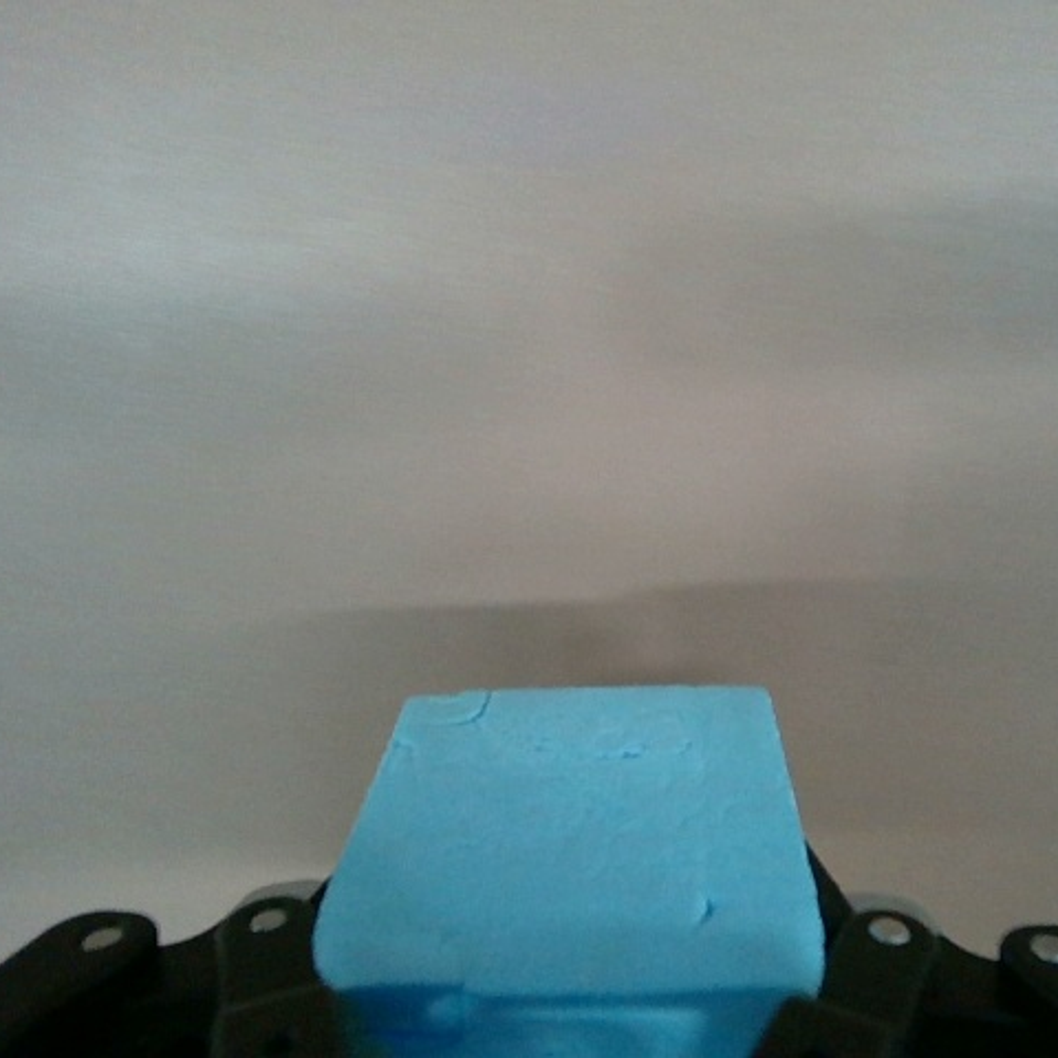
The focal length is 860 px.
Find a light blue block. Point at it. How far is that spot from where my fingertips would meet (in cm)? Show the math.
Where the fingertips would meet: pixel (594, 861), depth ≈ 16.4 cm
Light blue block: pixel (576, 876), depth ≈ 11.6 cm
Ahead = object depth - fingertip depth = 11.6 - 16.4 = -4.8 cm
Right of the fingertips ≈ 0.1 cm
Down from the fingertips ≈ -1.6 cm
Total distance = √(ahead² + right² + down²) = √((-4.8)² + 0.1² + (-1.6)²) = 5.1 cm
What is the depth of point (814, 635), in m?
0.208
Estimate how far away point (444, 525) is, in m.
0.201
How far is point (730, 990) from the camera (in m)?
0.101
